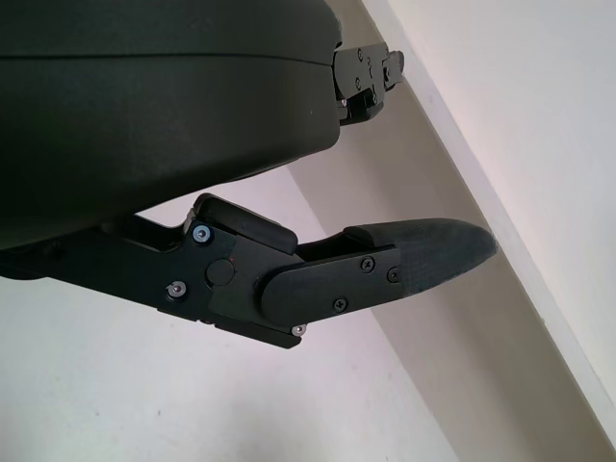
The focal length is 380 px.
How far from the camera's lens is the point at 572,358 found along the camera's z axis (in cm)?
52.6

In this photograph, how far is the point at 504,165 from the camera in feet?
1.627

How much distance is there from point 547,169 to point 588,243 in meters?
0.129

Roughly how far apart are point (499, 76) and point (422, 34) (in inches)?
4.26

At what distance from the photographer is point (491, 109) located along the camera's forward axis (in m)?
0.471

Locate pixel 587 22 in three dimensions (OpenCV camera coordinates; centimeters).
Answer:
(32.3, -23.7, 43.3)

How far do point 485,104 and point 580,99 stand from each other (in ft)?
0.366

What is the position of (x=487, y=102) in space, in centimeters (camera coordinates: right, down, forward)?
(22.5, -15.6, 46.9)

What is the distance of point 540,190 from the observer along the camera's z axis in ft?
1.657

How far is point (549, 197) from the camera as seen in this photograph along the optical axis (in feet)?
1.666

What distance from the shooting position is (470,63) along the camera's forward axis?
0.456m

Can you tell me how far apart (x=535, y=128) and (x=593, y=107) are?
67 mm

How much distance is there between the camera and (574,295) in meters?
0.554

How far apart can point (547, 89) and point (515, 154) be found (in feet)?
0.274

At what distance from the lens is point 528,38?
443 millimetres

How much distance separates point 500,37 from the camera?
1.464 feet

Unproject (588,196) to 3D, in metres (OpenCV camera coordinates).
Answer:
(0.376, -0.041, 0.500)
